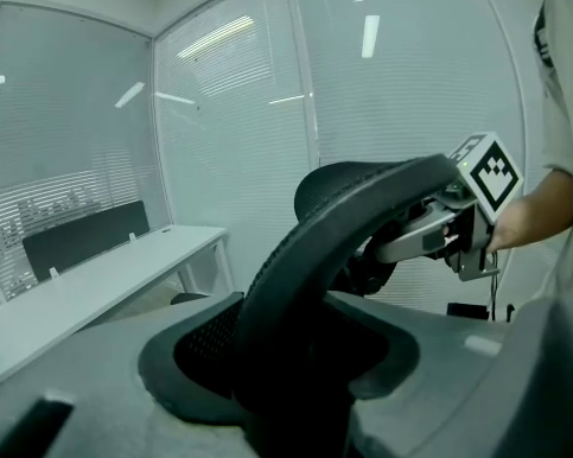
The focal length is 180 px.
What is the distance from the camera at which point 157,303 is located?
1317 millimetres

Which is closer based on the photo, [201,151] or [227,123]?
[227,123]

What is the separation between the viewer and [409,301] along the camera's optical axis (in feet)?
3.253

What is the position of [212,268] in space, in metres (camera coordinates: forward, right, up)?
(1.381, -0.588, -0.331)

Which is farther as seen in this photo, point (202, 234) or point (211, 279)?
point (211, 279)

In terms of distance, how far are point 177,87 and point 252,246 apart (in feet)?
4.183

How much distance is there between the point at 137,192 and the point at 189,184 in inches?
15.85

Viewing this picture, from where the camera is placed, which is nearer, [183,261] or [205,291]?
[183,261]

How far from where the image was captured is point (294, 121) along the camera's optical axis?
82.2cm

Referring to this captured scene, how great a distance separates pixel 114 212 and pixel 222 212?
2.381ft

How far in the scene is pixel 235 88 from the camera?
2.710ft

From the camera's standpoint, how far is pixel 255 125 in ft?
2.892

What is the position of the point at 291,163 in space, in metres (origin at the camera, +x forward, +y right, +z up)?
(0.908, 0.027, 0.350)

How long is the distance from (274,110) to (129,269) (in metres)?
1.079

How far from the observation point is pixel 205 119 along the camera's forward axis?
0.945 m

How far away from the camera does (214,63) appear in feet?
2.597

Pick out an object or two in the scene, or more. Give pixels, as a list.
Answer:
- backrest (317, 247)

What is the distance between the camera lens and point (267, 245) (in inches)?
44.69
